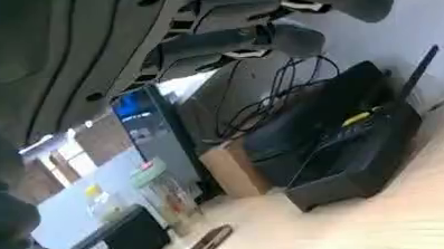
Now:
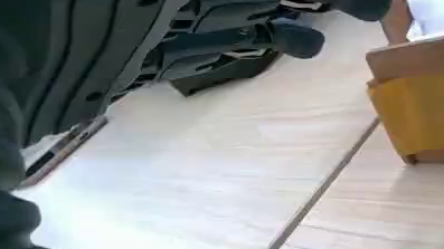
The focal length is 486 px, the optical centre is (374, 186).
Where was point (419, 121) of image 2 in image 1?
out of view
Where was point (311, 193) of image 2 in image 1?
out of view
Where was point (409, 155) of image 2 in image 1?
out of view
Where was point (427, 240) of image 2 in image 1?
out of view
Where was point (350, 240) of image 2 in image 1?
out of view
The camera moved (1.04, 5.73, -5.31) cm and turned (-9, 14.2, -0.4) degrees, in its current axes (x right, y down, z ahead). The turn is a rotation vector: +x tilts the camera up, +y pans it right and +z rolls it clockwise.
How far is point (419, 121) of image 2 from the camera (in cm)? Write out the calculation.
In image 1: out of view, so can't triangulate
Depth by eye: about 24.4 cm
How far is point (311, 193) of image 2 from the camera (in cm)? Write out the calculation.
In image 1: out of view, so can't triangulate
Depth by eye: about 29.8 cm
